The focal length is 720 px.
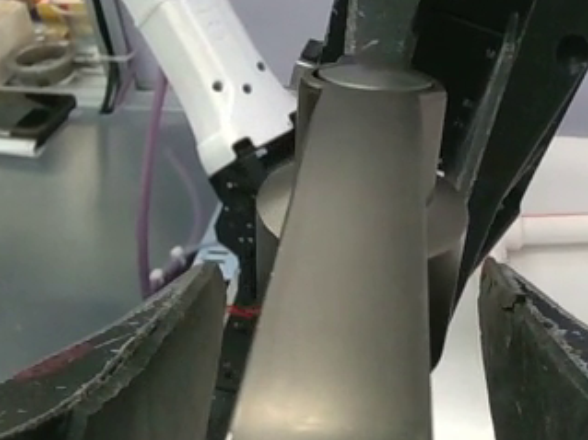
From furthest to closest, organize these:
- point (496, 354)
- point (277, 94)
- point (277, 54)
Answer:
point (277, 54)
point (277, 94)
point (496, 354)

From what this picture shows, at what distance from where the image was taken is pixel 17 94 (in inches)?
32.90

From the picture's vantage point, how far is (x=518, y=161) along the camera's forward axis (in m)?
0.164

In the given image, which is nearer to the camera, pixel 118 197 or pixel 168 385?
pixel 168 385

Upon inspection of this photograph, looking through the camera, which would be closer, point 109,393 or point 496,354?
point 109,393

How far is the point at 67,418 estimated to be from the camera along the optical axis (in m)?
0.078

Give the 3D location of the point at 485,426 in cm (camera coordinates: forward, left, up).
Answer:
(47.2, -12.7, -13.6)

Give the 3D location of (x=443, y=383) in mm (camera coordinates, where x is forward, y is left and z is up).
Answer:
(502, -105, -114)

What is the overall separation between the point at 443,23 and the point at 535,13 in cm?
3.1

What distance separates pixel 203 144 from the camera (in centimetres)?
47.7

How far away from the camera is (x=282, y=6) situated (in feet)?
2.467

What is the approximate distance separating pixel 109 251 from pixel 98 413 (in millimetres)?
577

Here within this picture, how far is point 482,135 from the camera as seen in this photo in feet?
0.544

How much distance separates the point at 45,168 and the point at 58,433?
715 millimetres

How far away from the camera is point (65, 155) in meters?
0.761

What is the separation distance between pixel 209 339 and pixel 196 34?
35.7 centimetres

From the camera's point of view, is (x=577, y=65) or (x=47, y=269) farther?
(x=47, y=269)

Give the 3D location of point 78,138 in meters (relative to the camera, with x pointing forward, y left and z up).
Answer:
(0.783, 0.225, 0.086)

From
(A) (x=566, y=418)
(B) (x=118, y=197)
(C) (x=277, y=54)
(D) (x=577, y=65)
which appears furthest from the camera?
(C) (x=277, y=54)

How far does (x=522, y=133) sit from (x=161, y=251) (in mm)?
502

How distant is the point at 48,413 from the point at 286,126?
0.402 m

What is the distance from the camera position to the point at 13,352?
0.565 metres

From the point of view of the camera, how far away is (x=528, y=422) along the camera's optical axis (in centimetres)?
10.6
